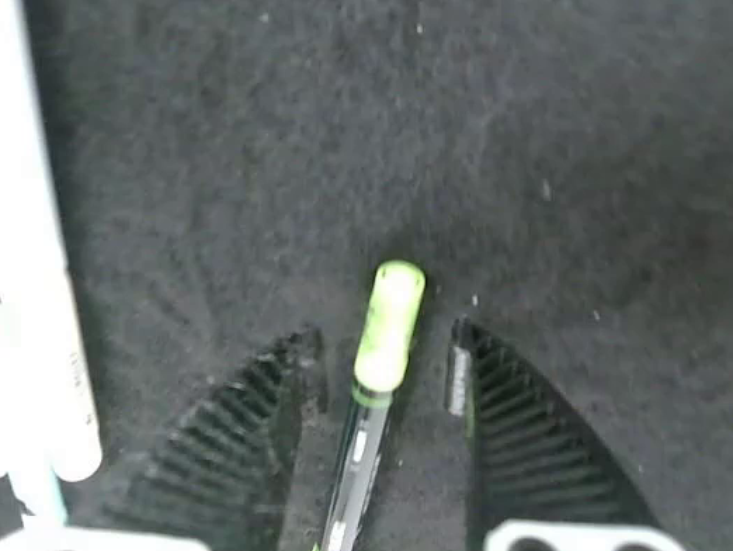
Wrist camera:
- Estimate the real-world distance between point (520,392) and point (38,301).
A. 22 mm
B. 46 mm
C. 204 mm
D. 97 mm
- D
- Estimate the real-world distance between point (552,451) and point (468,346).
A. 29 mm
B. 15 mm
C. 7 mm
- A
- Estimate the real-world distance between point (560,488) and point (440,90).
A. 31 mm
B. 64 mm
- B
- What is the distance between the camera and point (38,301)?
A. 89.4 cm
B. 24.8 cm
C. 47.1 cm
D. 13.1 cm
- D
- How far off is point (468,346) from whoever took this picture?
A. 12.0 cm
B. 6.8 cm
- A
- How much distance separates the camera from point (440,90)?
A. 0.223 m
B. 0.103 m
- B
